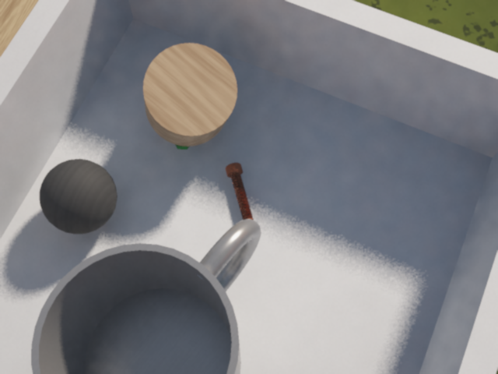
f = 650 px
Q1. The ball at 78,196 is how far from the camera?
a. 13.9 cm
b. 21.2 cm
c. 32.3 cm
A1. c

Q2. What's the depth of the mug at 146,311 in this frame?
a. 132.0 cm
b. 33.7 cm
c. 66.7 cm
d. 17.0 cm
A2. b

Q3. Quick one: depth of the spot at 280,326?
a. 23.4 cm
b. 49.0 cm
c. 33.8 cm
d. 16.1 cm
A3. c

